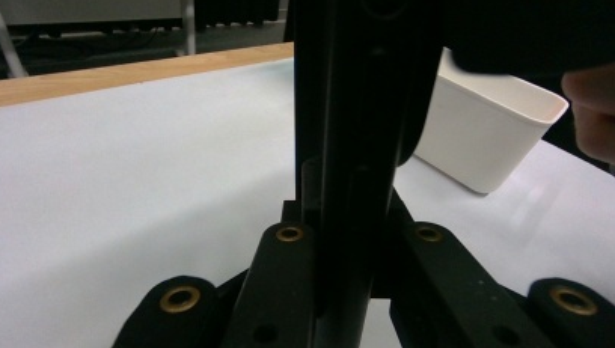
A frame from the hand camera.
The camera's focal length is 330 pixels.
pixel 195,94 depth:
382 mm.
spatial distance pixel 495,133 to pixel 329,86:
289 mm.
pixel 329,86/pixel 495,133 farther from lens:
Pixel 495,133.
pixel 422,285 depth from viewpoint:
64 mm.
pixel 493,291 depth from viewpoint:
57 mm.
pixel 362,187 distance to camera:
64 mm.
